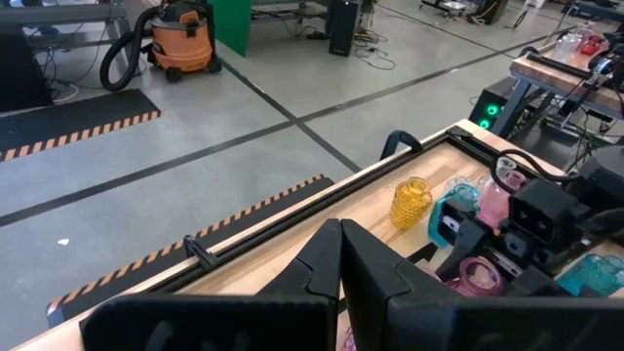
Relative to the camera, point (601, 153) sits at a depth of 0.3 m.
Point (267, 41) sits 3.7 m from the camera.
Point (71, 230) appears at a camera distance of 1.5 m.
